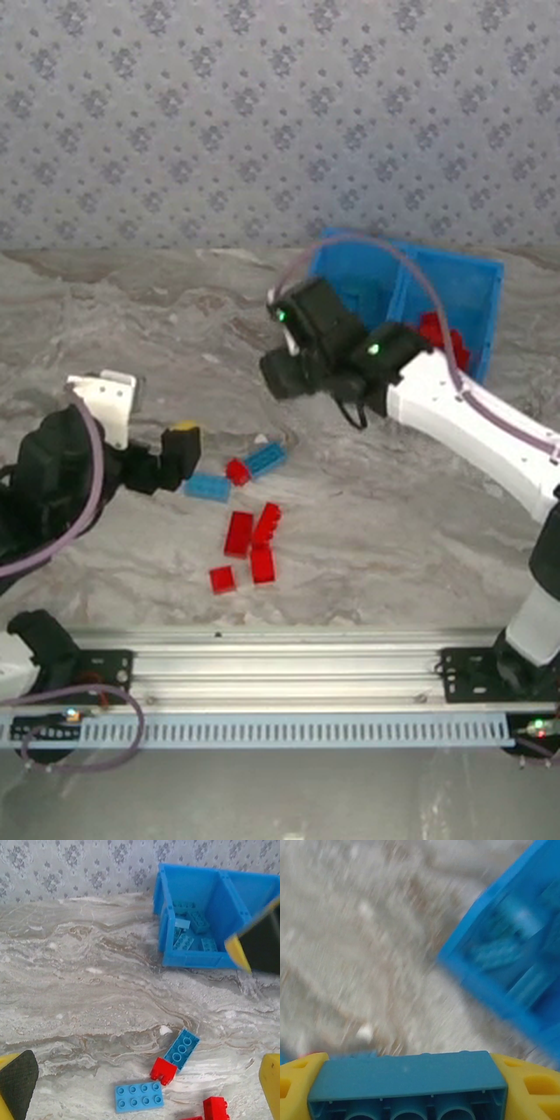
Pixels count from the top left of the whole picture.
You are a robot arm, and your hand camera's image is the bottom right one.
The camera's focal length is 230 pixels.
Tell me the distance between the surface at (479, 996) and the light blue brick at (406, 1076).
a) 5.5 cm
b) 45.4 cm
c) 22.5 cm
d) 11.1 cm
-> c
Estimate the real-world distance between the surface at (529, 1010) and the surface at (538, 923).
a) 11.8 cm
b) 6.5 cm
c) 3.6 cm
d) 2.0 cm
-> a
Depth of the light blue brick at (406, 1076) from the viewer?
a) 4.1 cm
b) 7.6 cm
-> b
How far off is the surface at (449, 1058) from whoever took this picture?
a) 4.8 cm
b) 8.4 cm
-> b
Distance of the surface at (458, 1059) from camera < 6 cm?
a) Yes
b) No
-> b
